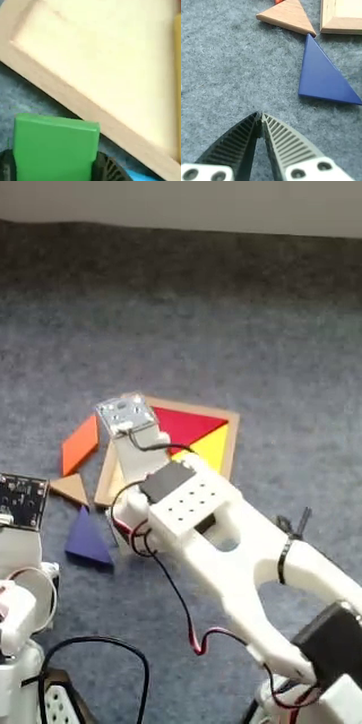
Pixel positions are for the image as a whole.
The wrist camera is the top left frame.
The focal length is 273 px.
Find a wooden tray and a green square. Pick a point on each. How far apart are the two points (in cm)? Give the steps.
Wooden tray: pixel (96, 35), depth ≈ 12.1 cm
Green square: pixel (55, 156), depth ≈ 11.5 cm
Offset across the image ≈ 5.6 cm
Depth offset = 12.1 − 11.5 = 0.6 cm
Distance = √(offset across the image² + depth offset²) = √(5.6² + 0.6²) = 5.6 cm
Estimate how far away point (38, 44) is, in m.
0.12
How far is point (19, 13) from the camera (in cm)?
11.4
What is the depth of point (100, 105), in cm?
12.7
